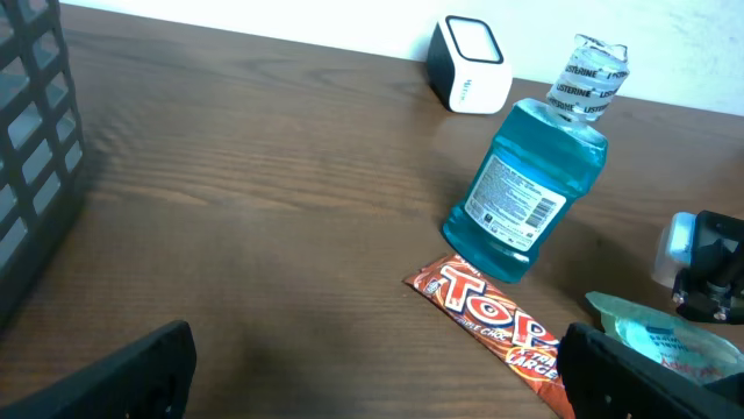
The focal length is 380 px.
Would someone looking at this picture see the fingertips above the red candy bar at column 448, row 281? No.
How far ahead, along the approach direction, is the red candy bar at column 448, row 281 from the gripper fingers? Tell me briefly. Roughly 0.153 m ahead of the tips.
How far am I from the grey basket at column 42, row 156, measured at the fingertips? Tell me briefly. 0.218 m away.
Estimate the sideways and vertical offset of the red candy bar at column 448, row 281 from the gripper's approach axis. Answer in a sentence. Move the gripper 0.054 m right and 0.094 m down.
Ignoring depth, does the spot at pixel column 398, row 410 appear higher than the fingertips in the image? No.
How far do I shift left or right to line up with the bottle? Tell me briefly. Roughly 0.110 m right.
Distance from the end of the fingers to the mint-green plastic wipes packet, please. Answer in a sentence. I'd put it at 0.281 m.
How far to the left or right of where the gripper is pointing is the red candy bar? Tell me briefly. Roughly 0.054 m right.
